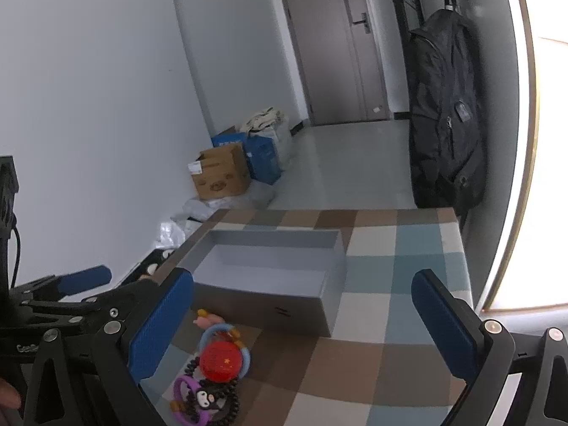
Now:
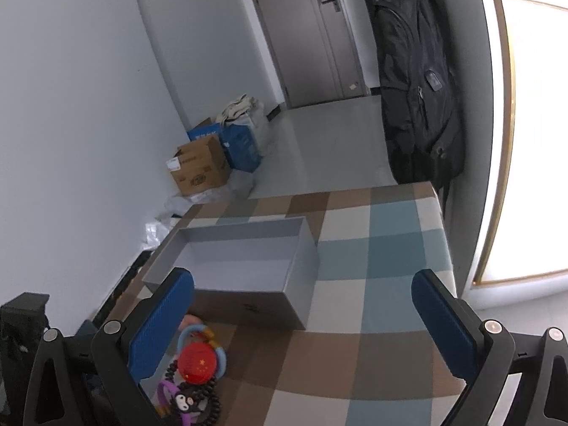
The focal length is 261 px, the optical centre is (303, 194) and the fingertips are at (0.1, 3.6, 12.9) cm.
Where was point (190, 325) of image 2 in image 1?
[215, 324]
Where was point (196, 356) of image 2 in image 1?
[221, 355]
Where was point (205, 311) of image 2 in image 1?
[231, 312]
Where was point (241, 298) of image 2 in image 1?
[273, 301]
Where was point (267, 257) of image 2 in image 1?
[296, 266]
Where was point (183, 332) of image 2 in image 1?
[208, 331]
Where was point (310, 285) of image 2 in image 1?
[338, 295]
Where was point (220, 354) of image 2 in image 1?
[245, 355]
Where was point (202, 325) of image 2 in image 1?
[229, 325]
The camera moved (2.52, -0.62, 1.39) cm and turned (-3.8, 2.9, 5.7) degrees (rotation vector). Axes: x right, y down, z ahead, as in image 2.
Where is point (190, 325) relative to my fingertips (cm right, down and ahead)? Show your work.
In image 1: (215, 324)
Lens distortion: too large to triangulate
Depth ≈ 23.3 cm
Right of the camera ≈ -12.1 cm
Down from the camera ≈ 13.9 cm
Offset = (right, down, depth) - fingertips = (-12.1, 13.9, 23.3) - (0.1, 3.6, 12.9) = (-12.2, 10.3, 10.4) cm
Would closing now pinch that exact spot? no
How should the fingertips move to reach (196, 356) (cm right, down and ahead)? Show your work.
In image 1: (221, 355)
Lens distortion: too large to triangulate
Depth ≈ 18.4 cm
Right of the camera ≈ -9.5 cm
Down from the camera ≈ 14.3 cm
Offset = (right, down, depth) - fingertips = (-9.5, 14.3, 18.4) - (0.1, 3.6, 12.9) = (-9.6, 10.7, 5.5) cm
Would closing now pinch that exact spot? no
